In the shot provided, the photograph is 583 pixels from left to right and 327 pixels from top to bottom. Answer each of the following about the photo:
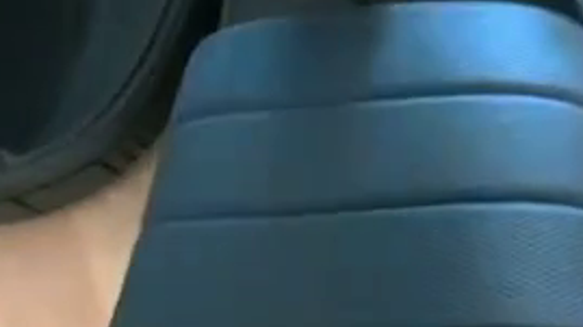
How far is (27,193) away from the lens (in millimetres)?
198

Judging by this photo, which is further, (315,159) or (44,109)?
(44,109)

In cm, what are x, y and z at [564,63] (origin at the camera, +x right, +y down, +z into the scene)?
(4.6, -1.7, 11.6)

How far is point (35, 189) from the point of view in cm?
19.6

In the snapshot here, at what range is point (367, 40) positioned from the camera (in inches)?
4.71

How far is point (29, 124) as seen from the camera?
0.192 m

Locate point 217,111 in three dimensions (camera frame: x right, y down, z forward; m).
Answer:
(-0.012, -0.008, 0.125)

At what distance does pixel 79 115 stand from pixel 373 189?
4.18 inches

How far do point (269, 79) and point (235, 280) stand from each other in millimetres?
35

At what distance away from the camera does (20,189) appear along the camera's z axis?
0.642 ft

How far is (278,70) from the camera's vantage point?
0.123 metres

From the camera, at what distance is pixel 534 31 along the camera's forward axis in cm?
11.7

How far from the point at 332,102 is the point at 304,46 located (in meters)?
0.013

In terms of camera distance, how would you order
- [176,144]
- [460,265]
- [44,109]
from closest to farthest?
[460,265] → [176,144] → [44,109]

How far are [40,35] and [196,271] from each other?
112mm

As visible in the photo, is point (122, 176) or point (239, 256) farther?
point (122, 176)

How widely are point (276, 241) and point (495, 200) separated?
0.110 ft

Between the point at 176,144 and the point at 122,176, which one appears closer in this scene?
the point at 176,144

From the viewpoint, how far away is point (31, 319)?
0.665ft

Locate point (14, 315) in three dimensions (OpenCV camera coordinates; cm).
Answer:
(-7.3, 4.2, 20.5)

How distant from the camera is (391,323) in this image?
9.6 cm

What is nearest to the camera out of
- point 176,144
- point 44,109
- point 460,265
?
point 460,265

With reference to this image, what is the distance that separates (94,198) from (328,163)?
113 mm
